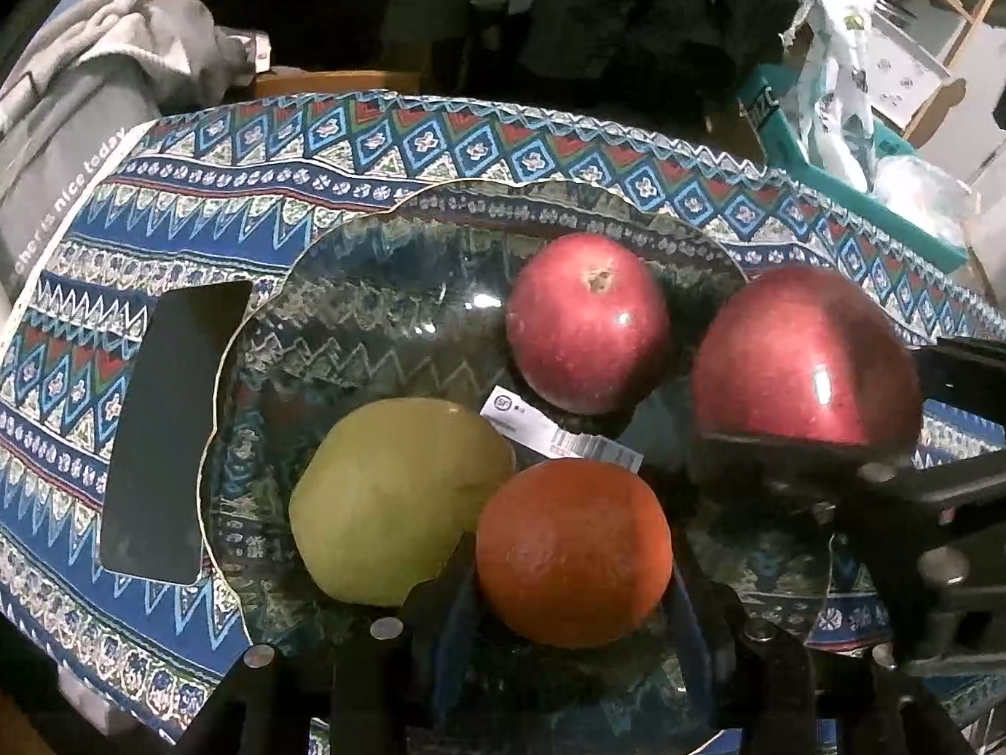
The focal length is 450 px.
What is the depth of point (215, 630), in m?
0.127
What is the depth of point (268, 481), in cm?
16.5
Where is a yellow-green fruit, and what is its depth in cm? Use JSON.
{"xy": [399, 498], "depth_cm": 12.0}
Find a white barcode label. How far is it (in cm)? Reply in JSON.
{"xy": [555, 435], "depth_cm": 19.7}
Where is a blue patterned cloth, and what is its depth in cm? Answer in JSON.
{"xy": [501, 141], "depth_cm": 24.0}
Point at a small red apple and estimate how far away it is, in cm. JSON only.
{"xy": [588, 323], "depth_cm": 15.9}
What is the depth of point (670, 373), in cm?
21.1
